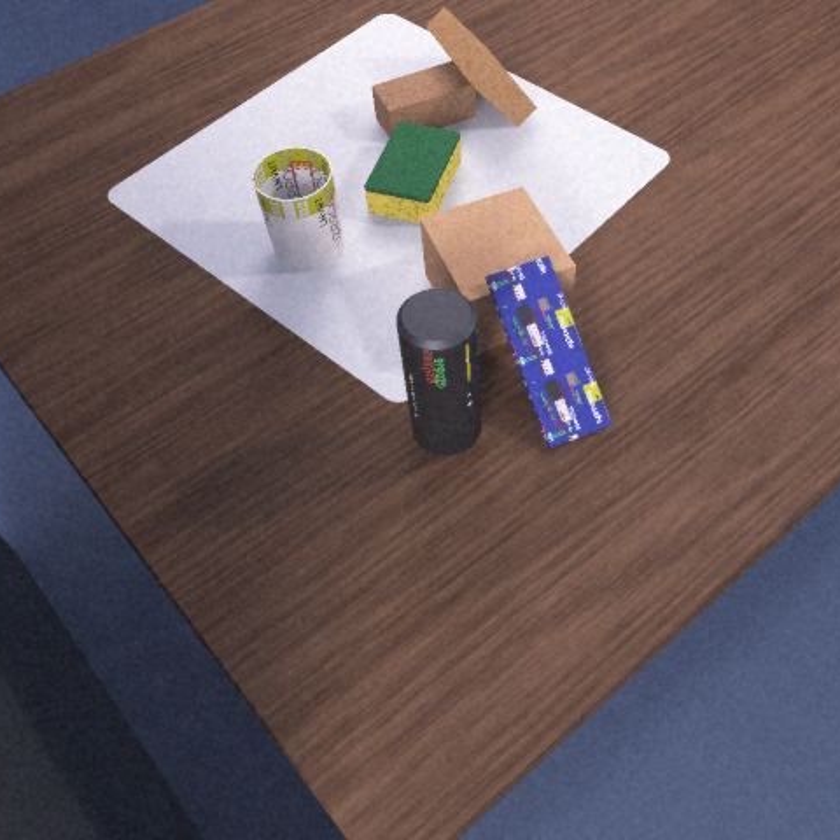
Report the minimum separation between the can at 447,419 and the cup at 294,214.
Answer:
0.18 m
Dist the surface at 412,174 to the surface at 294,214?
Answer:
0.13 m
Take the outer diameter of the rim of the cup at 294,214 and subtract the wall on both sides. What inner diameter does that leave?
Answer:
0.06 m
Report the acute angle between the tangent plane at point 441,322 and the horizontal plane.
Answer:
0°
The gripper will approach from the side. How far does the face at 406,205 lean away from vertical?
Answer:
1°
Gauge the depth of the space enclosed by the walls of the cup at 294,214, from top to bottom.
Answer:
0.08 m
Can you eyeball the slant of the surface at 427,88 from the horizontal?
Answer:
1°
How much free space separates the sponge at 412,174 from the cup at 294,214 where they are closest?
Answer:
0.03 m
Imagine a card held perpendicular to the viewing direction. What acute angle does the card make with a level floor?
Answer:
35°
